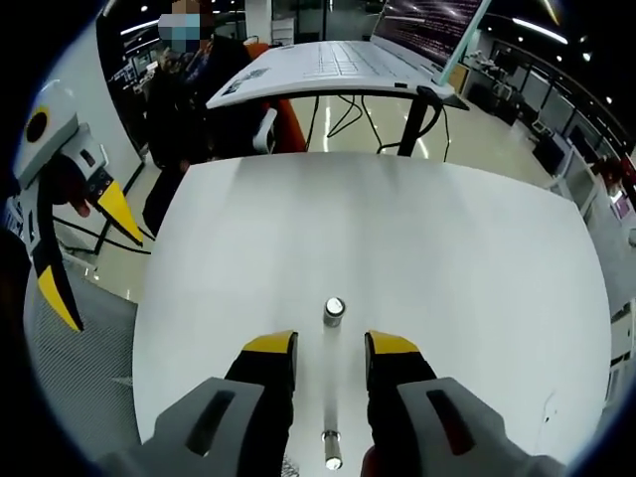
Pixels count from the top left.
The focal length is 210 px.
**Question:** Tell me how far into the scene the pin at <334, 310> sits, measured from the camera.
**Answer:** 13.8 cm

**Question:** How far do you reckon the pin at <334, 310> is from the spot at pixel <389, 94>?
**Answer:** 20.9 cm

**Question:** Now find how far the spot at pixel <387, 164> is from the spot at pixel <234, 410>.
**Answer:** 33.4 cm

